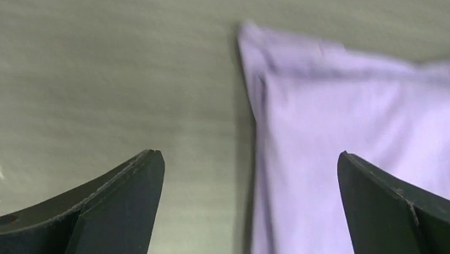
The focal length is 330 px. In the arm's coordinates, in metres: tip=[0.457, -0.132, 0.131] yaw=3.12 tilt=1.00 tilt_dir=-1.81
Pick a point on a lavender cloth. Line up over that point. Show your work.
Lavender cloth: at (325, 99)
Where the gripper would land: (203, 154)
Offset right in the picture ≈ 0.094 m
Offset up in the picture ≈ 0.043 m
Picture right, in the arm's axes = (cos(yaw), sin(yaw)) = (cos(3.12), sin(3.12)) = (-1.000, 0.022)
Picture up, in the arm's axes = (-sin(yaw), cos(yaw)) = (-0.022, -1.000)
Move = offset right · picture right + offset up · picture up = 0.094 · (-1.000, 0.022) + 0.043 · (-0.022, -1.000) = (-0.095, -0.041) m
Target = tip + move = (0.457, -0.132) + (-0.095, -0.041) = (0.362, -0.173) m
Distance to move = √((-0.095)² + (-0.041)²) = 0.103 m
Lined up before moving (within 0.02 m)? 0.103 ≥ 0.02, so no
